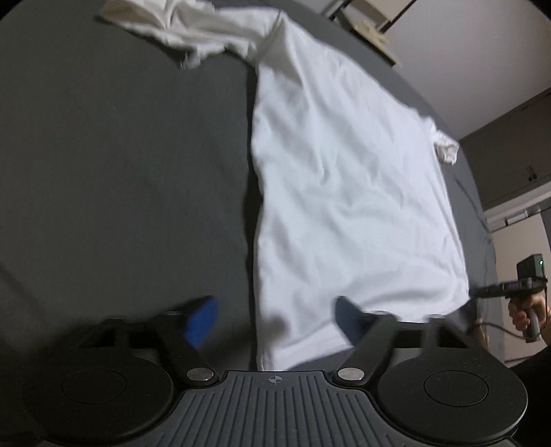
> How far does the surface at [165, 268] lie from the point of view of this shot, in centimeters? Digits only.
13.8
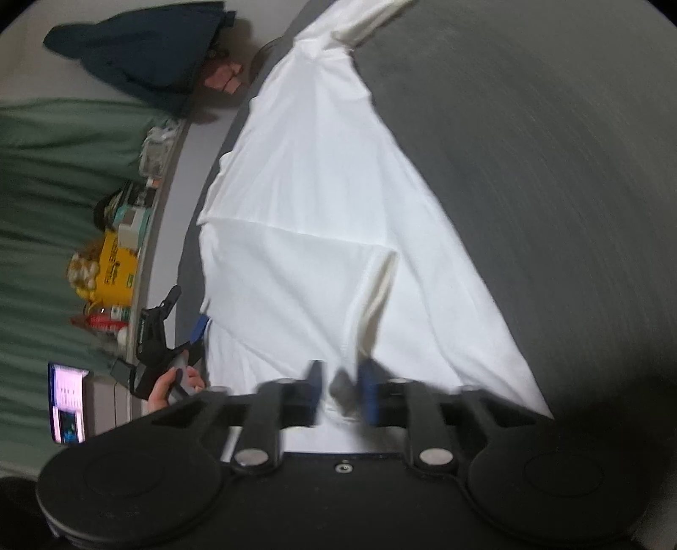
> How far does the surface at [148, 327] lie from the point of view of this shot, in centimeters? Digits only.
37.2
